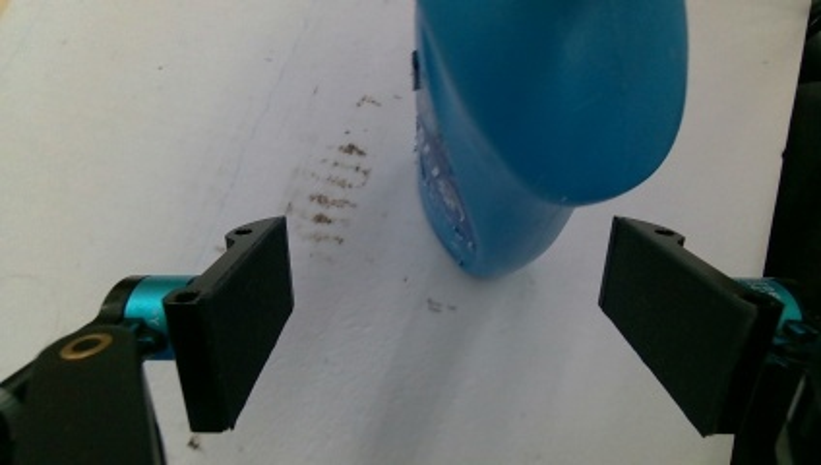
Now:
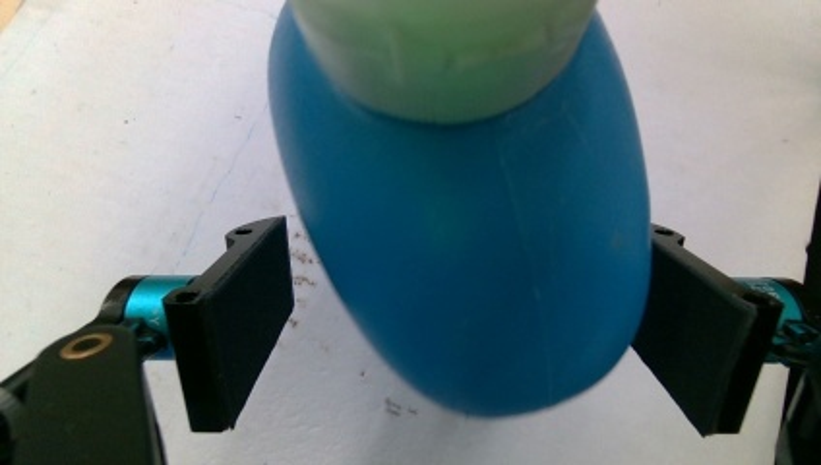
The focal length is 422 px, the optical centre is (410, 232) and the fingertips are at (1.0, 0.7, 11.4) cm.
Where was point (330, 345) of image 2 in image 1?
[374, 257]
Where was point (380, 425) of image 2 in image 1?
[423, 321]
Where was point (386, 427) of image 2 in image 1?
[428, 322]
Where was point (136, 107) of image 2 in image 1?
[169, 53]
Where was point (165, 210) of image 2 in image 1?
[208, 148]
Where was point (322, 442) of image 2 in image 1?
[374, 338]
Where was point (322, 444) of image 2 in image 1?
[374, 340]
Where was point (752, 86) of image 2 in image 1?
[738, 14]
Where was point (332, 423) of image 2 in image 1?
[381, 322]
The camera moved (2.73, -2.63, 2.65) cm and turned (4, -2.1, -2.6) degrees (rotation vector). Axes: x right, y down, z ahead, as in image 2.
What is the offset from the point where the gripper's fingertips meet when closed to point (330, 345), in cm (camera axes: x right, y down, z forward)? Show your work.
In image 1: (374, 257)
Lens distortion: small
Corrected for the turn = (374, 257) rotated by (-4, 2.1, 2.6) degrees = (388, 285)
Disparity in y = 285 - 345 = -60 px
Pixels from centre = 285 - 232 = 53 px
Depth = (focal length * move down - pixels from centre * move ahead) / disparity = (422 * (-2.63) - 53 * 2.65) / (-60) = (-1109.86 - 140.45) / (-60) = -1250.31 / (-60) = 20.8 cm
Right of the camera = (x - centre x) * depth / focal length = (330 - 410) * 20.8 / 422 = -3.9 cm
Down from the camera = (y - centre y) * depth / focal length = (345 - 232) * 20.8 / 422 = 5.6 cm
Offset = (right, down, depth) - fingertips = (-3.9, 5.6, 20.8) - (1.0, 0.7, 11.4) = (-4.9, 4.9, 9.4) cm
Between the fingers? no
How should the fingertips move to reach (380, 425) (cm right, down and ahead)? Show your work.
In image 1: (423, 321)
Lens distortion: small
Corrected for the turn = (423, 321) rotated by (-4, 2.1, 2.6) degrees = (434, 353)
Disparity in y = 353 - 425 = -72 px
Pixels from centre = 353 - 232 = 121 px
Depth = (focal length * move down - pixels from centre * move ahead) / disparity = (422 * (-2.63) - 121 * 2.65) / (-72) = (-1109.86 - 320.65) / (-72) = -1430.51 / (-72) = 19.9 cm
Right of the camera = (x - centre x) * depth / focal length = (380 - 410) * 19.9 / 422 = -1.4 cm
Down from the camera = (y - centre y) * depth / focal length = (425 - 232) * 19.9 / 422 = 9.1 cm
Offset = (right, down, depth) - fingertips = (-1.4, 9.1, 19.9) - (1.0, 0.7, 11.4) = (-2.4, 8.4, 8.5) cm
Between the fingers? no
